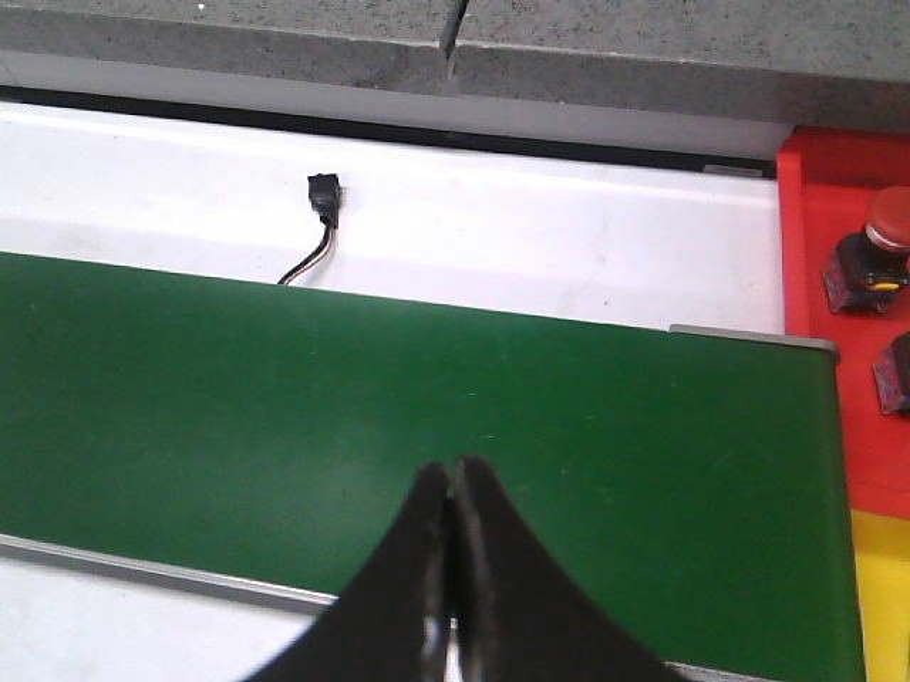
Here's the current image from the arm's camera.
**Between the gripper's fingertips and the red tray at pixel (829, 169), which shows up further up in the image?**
the red tray at pixel (829, 169)

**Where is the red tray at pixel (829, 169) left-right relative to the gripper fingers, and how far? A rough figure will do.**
238mm to the right

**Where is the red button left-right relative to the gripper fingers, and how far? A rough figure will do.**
219mm to the right

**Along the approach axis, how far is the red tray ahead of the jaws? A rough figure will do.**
365mm

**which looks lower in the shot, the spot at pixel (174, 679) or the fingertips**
the spot at pixel (174, 679)

